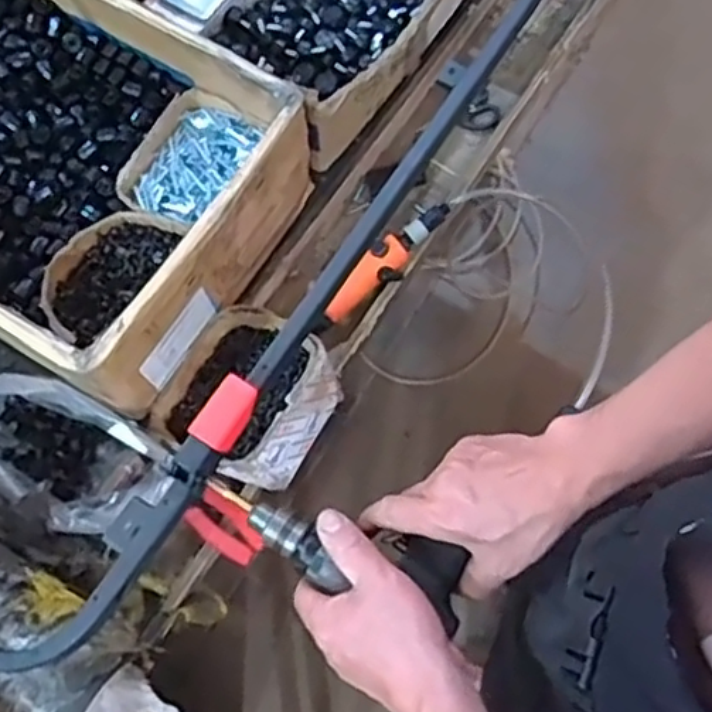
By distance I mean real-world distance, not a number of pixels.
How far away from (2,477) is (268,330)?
292 mm

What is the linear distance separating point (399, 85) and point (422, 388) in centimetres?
75.6

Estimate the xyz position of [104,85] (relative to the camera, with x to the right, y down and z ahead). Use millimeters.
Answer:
(-289, -310, 932)

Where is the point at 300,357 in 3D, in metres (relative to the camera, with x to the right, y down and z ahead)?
(-0.058, 0.000, 0.877)

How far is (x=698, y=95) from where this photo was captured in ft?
5.787

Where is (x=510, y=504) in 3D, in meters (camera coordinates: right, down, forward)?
(0.107, 0.102, 0.589)

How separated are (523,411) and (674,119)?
0.754m

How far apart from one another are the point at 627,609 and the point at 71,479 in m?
0.593

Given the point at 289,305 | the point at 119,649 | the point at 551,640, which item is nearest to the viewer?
the point at 551,640

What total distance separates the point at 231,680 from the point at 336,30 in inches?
40.87

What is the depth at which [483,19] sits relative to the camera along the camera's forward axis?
1.086 metres

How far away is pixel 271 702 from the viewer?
142.8 cm

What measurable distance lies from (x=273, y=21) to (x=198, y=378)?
449 millimetres

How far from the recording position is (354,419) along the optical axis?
1600 millimetres

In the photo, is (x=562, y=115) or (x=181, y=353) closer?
(x=181, y=353)

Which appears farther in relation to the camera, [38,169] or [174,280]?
[38,169]

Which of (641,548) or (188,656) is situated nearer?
(641,548)

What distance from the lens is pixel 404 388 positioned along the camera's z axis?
1596 millimetres

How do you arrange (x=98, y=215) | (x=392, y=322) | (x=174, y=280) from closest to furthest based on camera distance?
(x=174, y=280) < (x=98, y=215) < (x=392, y=322)

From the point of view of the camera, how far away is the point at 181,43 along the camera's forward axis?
0.833m

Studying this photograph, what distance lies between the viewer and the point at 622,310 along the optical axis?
1551mm

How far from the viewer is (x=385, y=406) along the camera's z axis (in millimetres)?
1597

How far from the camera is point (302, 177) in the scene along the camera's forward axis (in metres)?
0.918
